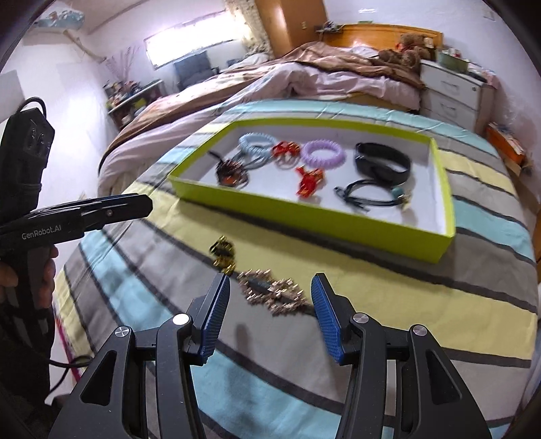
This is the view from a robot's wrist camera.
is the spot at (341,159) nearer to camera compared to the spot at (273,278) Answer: no
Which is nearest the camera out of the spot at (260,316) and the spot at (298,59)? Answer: the spot at (260,316)
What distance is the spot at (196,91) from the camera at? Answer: 122.7 centimetres
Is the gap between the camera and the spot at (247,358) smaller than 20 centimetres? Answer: yes
